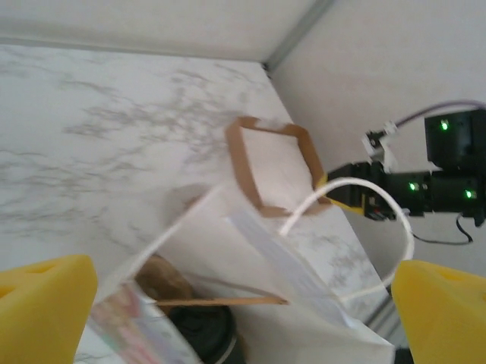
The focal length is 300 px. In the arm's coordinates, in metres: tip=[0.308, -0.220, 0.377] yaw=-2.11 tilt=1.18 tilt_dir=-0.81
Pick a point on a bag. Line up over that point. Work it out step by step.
Bag: at (220, 246)
Spot straight below the gripper: (146, 314)
Offset right in the image ≈ 0.089 m
Offset up in the image ≈ 0.087 m
Image right, in the arm's axes = (cos(yaw), sin(yaw)) = (cos(-2.11), sin(-2.11)) = (-0.513, -0.858)
Image up, in the arm's axes = (-sin(yaw), cos(yaw)) = (0.858, -0.513)
Move = offset right × image right + offset up × image up = 0.089 × (-0.513, -0.858) + 0.087 × (0.858, -0.513) = (0.029, -0.121) m
New position = tip + move = (0.308, -0.220) + (0.029, -0.121) = (0.337, -0.341) m
Distance to move = √(0.029² + (-0.121)²) = 0.124 m
Lined up before moving (within 0.02 m)? 0.124 ≥ 0.02, so no
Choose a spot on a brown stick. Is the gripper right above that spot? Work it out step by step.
Brown stick: at (235, 301)
Spot straight below the gripper: (146, 314)
Offset right in the image ≈ 0.131 m
Offset up in the image ≈ 0.041 m
Image right, in the arm's axes = (cos(yaw), sin(yaw)) = (cos(-2.11), sin(-2.11)) = (-0.513, -0.858)
Image up, in the arm's axes = (-sin(yaw), cos(yaw)) = (0.858, -0.513)
Move = offset right × image right + offset up × image up = 0.131 × (-0.513, -0.858) + 0.041 × (0.858, -0.513) = (-0.032, -0.133) m
New position = tip + move = (0.308, -0.220) + (-0.032, -0.133) = (0.276, -0.353) m
Distance to move = √((-0.032)² + (-0.133)²) = 0.137 m
Lined up (within 0.02 m)? 0.137 ≥ 0.02, so no
